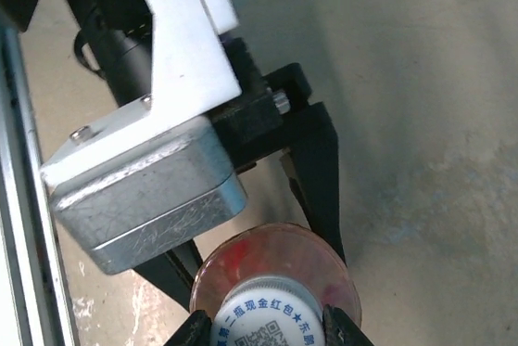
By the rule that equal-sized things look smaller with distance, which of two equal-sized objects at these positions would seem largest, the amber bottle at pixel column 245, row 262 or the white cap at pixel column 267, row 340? The white cap
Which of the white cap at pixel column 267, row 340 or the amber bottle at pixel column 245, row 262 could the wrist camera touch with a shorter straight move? The white cap
